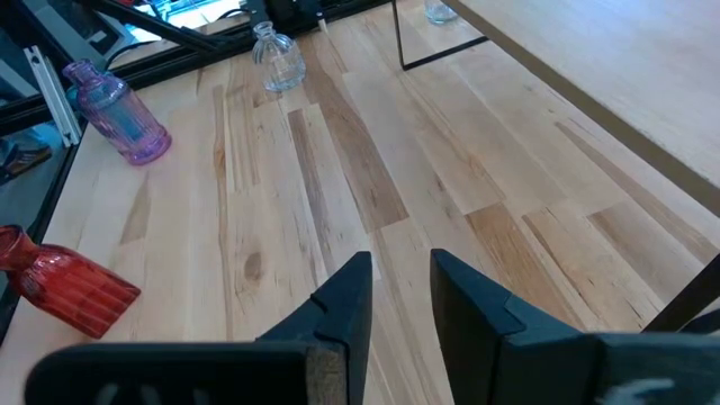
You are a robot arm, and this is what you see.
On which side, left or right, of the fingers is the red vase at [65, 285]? Left
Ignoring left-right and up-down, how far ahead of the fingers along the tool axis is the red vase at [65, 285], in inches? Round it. 6in
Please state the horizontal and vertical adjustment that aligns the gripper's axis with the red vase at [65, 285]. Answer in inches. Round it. Left: 10in / down: 4in
